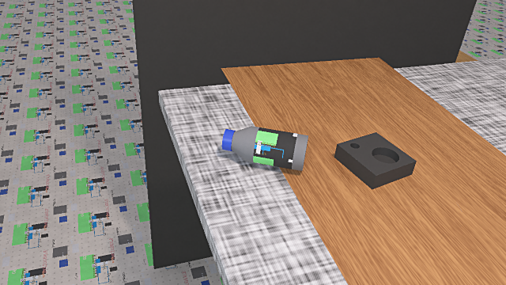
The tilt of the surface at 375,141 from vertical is 90 deg.
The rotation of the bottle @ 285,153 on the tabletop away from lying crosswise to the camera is 12 deg.
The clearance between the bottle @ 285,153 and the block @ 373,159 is 0.044 metres.
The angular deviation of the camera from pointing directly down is 56 deg.
